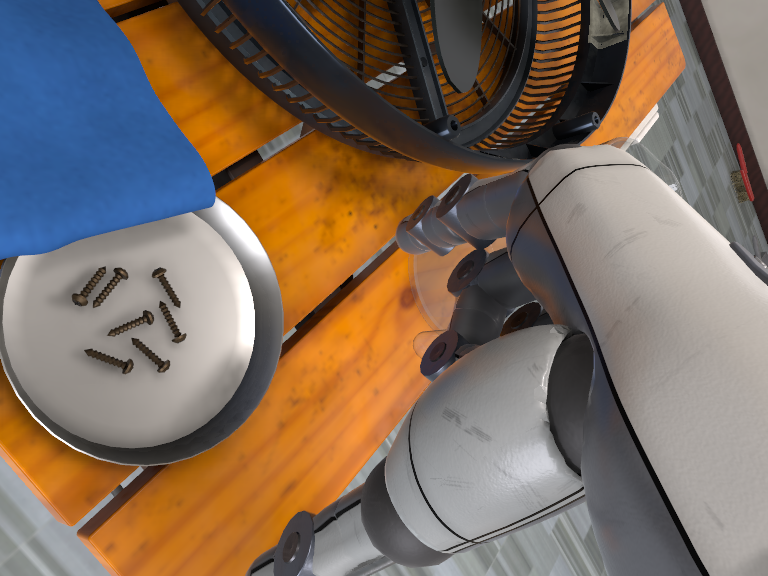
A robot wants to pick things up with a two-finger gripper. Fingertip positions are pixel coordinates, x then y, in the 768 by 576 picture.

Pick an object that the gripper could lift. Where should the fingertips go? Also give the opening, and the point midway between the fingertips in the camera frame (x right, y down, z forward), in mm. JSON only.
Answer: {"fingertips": [[60, 320], [125, 254]], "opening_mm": 43, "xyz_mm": [-134, -1, 301]}

